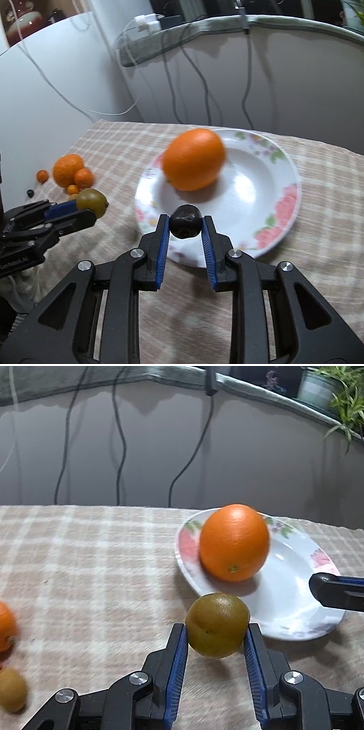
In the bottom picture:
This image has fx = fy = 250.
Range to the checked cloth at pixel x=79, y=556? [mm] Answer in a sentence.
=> Looking through the camera, the checked cloth at pixel x=79, y=556 is about 227 millimetres away.
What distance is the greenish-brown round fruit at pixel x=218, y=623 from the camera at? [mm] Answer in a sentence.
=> The camera depth at the greenish-brown round fruit at pixel x=218, y=623 is 105 millimetres.
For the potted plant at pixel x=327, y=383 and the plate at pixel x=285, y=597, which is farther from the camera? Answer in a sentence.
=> Looking at the potted plant at pixel x=327, y=383 and the plate at pixel x=285, y=597, the one further back is the potted plant.
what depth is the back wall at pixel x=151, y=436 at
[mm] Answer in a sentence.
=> The photo places the back wall at pixel x=151, y=436 at a depth of 430 millimetres.
